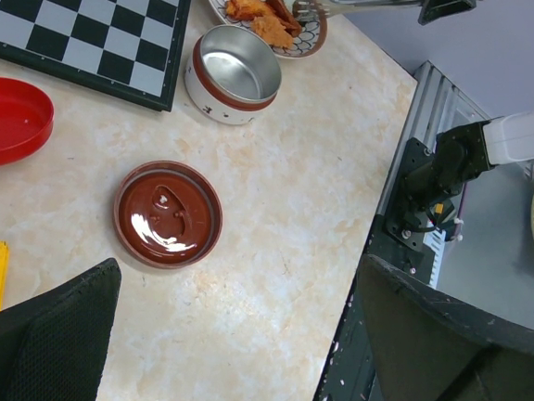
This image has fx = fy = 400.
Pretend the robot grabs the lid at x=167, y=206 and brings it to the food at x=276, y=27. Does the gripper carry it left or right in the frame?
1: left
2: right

2

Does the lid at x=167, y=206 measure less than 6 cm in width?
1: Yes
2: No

2

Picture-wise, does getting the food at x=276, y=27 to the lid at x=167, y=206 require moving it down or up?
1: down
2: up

1

